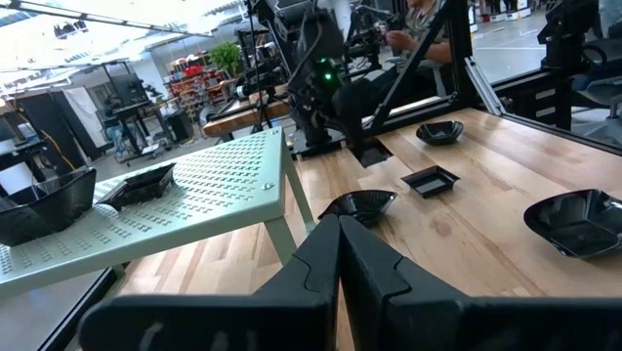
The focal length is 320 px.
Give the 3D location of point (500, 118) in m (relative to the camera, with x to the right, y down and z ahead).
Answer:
(0.412, -0.123, 0.680)

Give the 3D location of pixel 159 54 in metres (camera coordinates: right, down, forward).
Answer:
(-2.022, -1.617, 4.225)

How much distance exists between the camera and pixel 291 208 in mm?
575

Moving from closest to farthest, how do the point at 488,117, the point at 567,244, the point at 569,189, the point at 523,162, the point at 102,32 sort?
the point at 567,244 < the point at 569,189 < the point at 523,162 < the point at 488,117 < the point at 102,32

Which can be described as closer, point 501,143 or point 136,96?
point 501,143

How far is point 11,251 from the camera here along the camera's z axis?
319 mm

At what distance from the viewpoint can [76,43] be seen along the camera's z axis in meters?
3.90

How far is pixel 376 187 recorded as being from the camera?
21.85 inches

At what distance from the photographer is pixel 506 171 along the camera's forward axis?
475 mm

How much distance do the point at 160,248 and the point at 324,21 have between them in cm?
40.2

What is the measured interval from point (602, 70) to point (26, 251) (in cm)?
110.5

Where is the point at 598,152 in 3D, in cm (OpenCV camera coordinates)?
(42.0, -3.4, 45.4)

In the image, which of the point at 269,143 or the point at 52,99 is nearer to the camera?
the point at 269,143

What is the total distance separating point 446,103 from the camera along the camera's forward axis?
31.16 inches

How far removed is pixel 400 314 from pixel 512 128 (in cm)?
68.9

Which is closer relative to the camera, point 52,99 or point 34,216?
point 34,216

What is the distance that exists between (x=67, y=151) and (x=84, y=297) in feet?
12.23

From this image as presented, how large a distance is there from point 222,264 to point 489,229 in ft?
1.21

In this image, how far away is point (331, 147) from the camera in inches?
31.63

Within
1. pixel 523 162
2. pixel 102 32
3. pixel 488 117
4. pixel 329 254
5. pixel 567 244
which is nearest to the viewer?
pixel 329 254

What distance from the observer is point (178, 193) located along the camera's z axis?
31.9 cm

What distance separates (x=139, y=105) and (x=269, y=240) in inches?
160.71

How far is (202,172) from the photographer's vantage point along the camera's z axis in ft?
1.19
